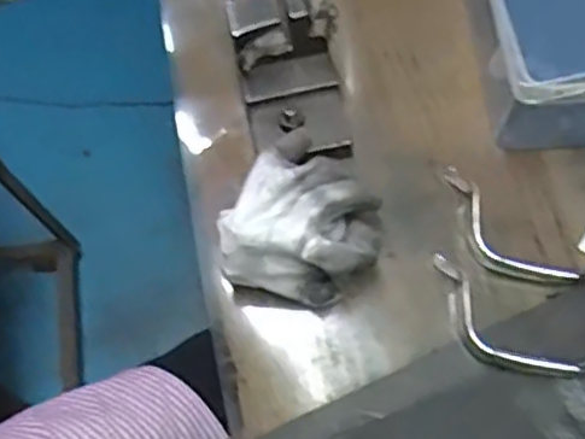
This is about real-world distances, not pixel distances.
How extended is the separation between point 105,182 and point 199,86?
36.04 inches

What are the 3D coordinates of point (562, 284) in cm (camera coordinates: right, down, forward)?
(16.9, 4.0, 48.3)

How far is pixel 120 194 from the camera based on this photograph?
1386 mm

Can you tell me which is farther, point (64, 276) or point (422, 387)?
point (64, 276)

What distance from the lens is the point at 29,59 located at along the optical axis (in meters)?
1.461

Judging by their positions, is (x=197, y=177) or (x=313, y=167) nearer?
(x=313, y=167)

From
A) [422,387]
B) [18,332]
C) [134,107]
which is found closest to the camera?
[422,387]

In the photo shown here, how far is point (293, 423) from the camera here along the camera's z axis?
0.448 metres

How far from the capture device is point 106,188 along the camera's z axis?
4.583ft

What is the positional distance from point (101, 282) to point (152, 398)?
75.2 centimetres

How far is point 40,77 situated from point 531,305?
1207 millimetres

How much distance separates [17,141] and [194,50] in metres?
0.989

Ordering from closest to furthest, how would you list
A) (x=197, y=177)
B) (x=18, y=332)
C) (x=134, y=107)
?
(x=197, y=177) → (x=18, y=332) → (x=134, y=107)

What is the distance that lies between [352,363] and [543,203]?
166mm

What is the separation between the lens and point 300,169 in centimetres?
44.7

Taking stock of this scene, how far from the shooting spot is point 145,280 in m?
1.328

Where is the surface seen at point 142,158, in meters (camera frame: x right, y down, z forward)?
(-0.276, -0.113, 1.435)

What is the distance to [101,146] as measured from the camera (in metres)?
1.450

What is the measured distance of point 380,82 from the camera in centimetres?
54.4

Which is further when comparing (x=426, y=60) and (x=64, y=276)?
(x=64, y=276)

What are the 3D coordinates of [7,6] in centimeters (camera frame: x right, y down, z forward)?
(-56.6, -42.3, 154.8)

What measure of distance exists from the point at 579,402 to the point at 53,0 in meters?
1.367

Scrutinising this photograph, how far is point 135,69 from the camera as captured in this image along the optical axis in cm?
149.1
